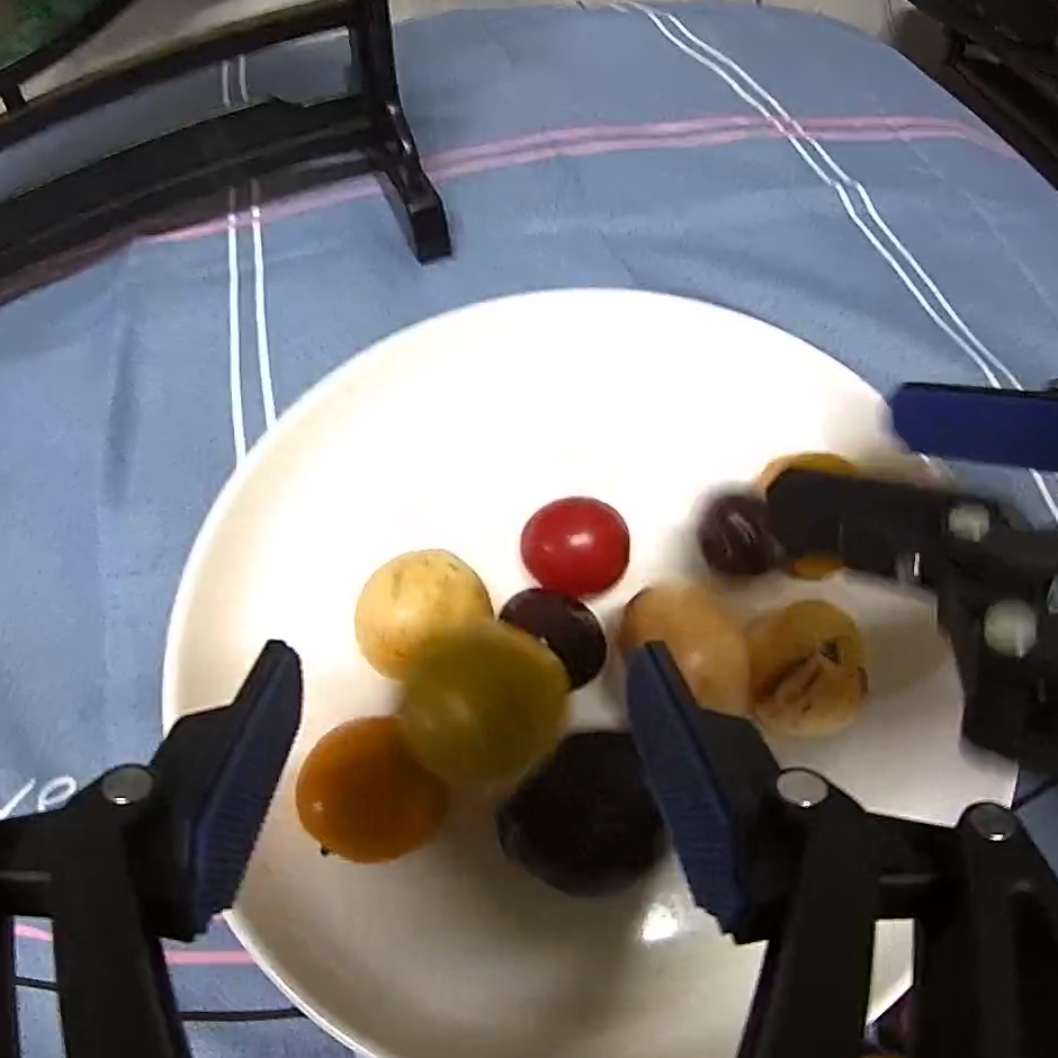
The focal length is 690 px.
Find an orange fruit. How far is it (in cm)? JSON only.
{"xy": [366, 791], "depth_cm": 15.1}
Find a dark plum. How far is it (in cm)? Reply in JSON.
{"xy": [581, 830], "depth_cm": 15.0}
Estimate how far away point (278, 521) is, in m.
0.21
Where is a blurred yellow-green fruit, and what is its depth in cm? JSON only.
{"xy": [480, 706], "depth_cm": 13.5}
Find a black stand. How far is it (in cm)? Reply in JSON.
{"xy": [102, 176], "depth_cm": 28.5}
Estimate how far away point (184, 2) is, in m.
0.71
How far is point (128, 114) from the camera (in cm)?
40.1
